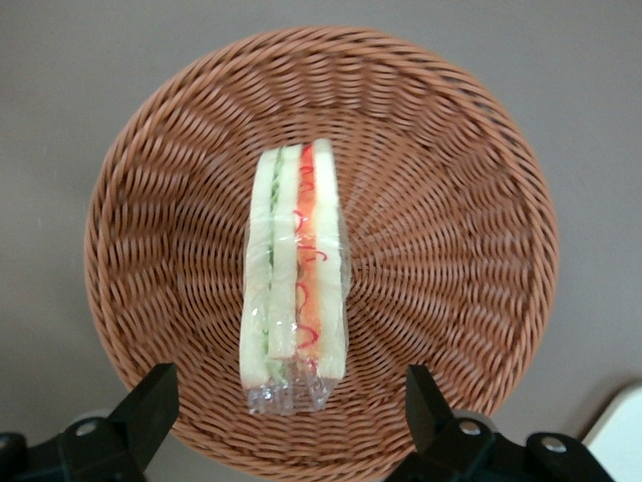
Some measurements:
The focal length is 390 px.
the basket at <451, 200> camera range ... 28 cm.
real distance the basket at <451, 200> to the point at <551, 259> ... 7 cm.
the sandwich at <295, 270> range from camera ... 20 cm.
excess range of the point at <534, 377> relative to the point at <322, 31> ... 10 cm.
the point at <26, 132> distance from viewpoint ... 27 cm.
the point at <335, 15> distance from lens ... 26 cm.
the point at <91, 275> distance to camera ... 24 cm.
